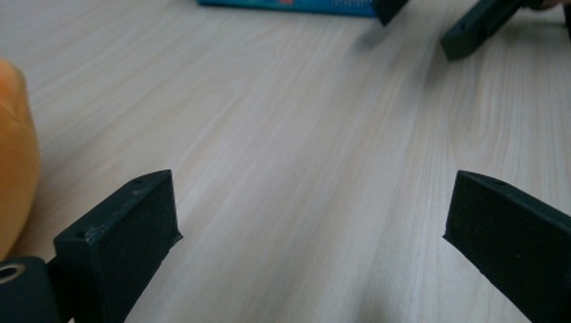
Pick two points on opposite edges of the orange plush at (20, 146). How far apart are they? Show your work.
True size: about 7.3 cm
Edges: (20, 73), (20, 233)
Size in the image = 233 - 73 = 160 px
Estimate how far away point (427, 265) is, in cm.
13.4
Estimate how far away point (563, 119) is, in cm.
19.3
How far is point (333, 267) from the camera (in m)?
0.13
